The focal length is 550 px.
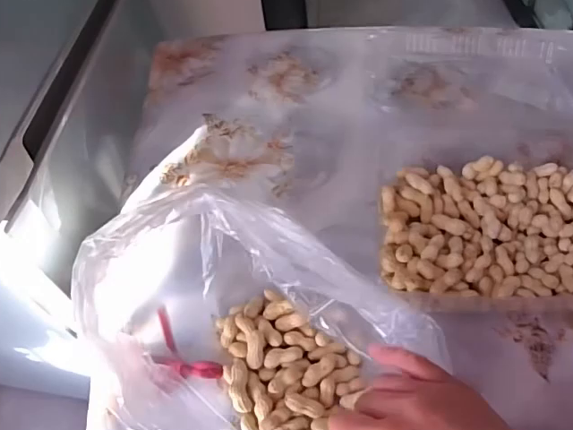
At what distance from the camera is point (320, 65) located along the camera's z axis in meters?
0.58

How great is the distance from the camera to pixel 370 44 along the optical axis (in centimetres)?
55.1

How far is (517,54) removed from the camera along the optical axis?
1.822 feet

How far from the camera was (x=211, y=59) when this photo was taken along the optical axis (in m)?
0.61

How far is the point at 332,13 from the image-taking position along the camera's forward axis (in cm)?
156.2

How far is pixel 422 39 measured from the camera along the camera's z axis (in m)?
0.58

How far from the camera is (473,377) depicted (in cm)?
39.2

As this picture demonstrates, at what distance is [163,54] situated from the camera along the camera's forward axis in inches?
24.71
